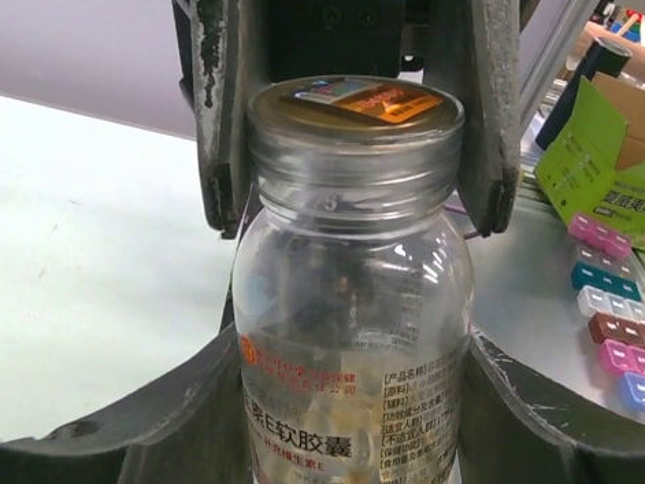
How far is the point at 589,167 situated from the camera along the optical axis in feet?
2.499

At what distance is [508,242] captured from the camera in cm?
73.6

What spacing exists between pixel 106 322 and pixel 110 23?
0.406 meters

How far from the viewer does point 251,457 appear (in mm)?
126

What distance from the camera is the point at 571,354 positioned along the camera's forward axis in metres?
0.595

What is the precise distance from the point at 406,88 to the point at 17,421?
1.333ft

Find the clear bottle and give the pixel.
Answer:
(351, 314)

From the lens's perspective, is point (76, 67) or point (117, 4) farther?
point (76, 67)

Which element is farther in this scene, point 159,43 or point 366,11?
point 159,43

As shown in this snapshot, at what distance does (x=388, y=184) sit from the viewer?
0.088 metres

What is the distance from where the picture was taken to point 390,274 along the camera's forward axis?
0.096m

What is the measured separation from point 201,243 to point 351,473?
495 mm

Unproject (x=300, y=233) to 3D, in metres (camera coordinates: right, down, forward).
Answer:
(-0.004, -0.001, 0.097)

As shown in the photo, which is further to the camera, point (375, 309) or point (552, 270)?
point (552, 270)

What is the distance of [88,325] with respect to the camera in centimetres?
47.1

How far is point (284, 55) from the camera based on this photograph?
157mm

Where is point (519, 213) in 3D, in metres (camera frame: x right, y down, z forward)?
(0.304, -0.044, 0.803)

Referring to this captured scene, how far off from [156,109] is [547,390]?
2.451ft
